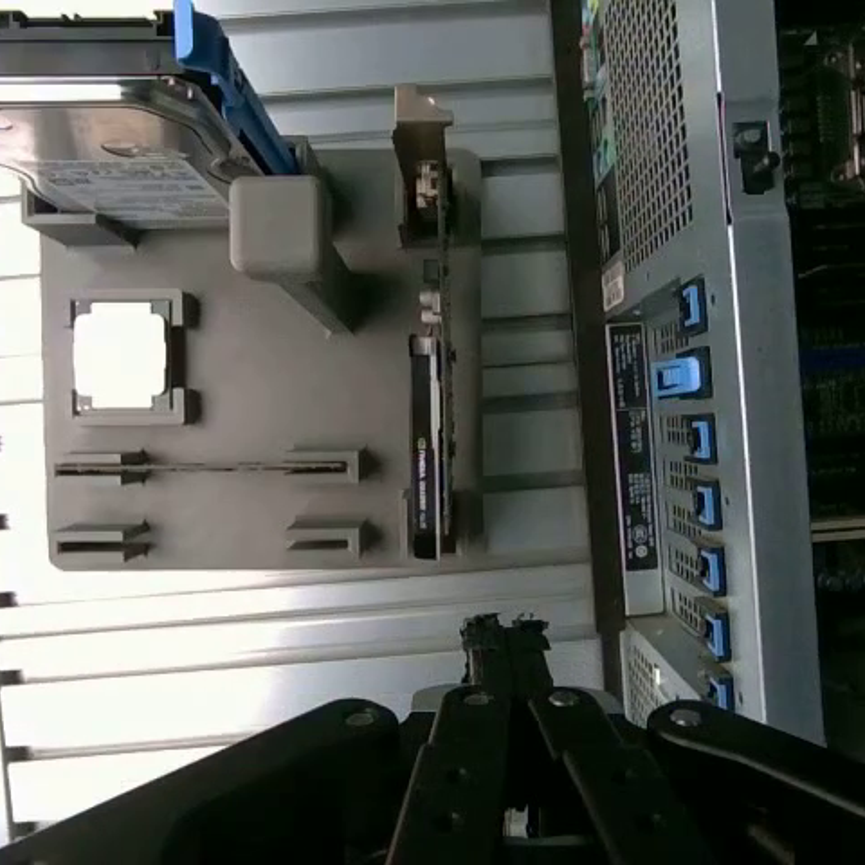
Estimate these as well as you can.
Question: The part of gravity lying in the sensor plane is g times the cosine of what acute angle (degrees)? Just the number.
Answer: 88

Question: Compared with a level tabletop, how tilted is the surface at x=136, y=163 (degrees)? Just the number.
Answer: 89

